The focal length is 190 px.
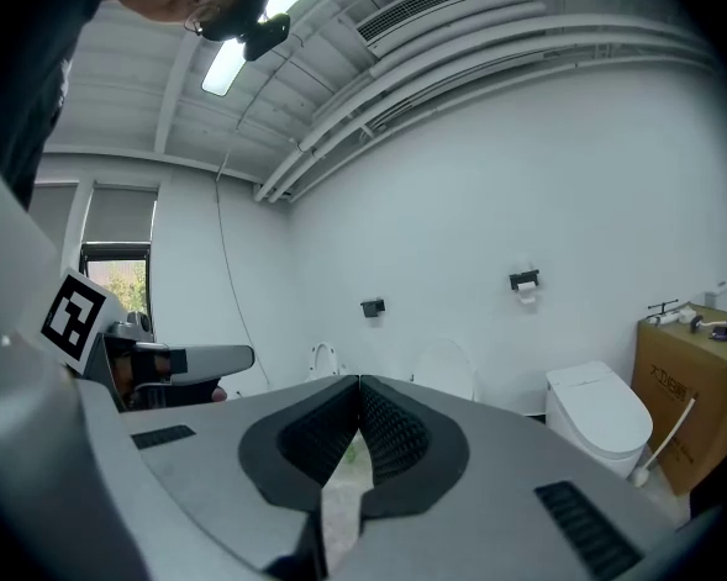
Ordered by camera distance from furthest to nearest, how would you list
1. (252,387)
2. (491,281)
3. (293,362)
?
(293,362), (252,387), (491,281)

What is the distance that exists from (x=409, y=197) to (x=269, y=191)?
5.606 feet

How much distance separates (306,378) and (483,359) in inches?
75.33

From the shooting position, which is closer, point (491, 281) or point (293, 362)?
point (491, 281)

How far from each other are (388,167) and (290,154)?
89.6 cm

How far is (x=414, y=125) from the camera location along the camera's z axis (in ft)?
4.066

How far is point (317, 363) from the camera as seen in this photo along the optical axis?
167.3 centimetres

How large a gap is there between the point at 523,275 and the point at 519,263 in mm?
111

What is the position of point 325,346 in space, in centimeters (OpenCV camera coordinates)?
(-34.2, 50.1, 162.3)

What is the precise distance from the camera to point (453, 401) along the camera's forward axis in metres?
0.075

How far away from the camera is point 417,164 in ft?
4.194

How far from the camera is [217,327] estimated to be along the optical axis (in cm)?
150.4

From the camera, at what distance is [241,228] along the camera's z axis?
1816 millimetres

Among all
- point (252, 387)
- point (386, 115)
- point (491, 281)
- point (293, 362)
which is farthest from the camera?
point (293, 362)

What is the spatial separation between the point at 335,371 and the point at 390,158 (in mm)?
1888

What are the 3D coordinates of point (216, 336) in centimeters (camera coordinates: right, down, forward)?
(-139.5, 44.3, 147.9)

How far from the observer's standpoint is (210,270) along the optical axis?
1.524 m

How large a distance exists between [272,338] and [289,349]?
25.0 centimetres

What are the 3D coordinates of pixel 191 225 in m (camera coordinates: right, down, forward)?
(-1.714, -0.648, 1.402)

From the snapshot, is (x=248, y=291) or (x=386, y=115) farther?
(x=248, y=291)

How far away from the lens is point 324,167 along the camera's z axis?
191.6 cm

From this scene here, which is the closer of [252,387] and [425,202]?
[425,202]

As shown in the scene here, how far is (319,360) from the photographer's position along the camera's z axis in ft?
5.484
